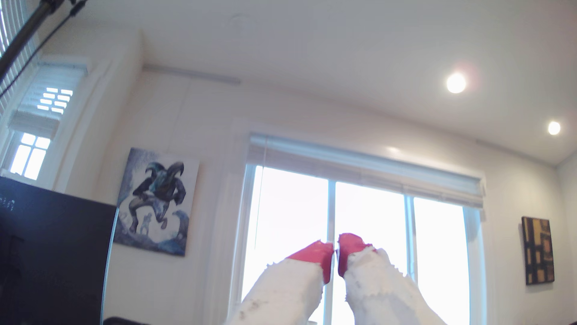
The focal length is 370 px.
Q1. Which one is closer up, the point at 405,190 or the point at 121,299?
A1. the point at 121,299

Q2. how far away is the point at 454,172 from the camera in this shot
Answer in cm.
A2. 219cm

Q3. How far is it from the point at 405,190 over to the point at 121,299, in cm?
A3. 164cm

